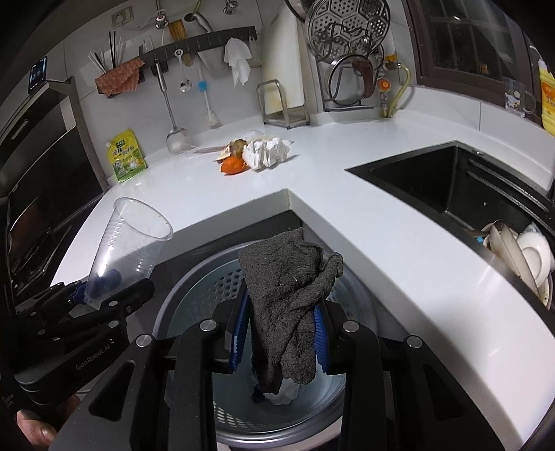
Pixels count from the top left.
viewer distance to the surface at (124, 176):
60.9 cm
depth to the surface at (268, 285):
10.5 cm
range to the crumpled dark grey cloth:
10.1 cm
pixel of the black sink:
(433, 177)
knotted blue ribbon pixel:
No knotted blue ribbon visible
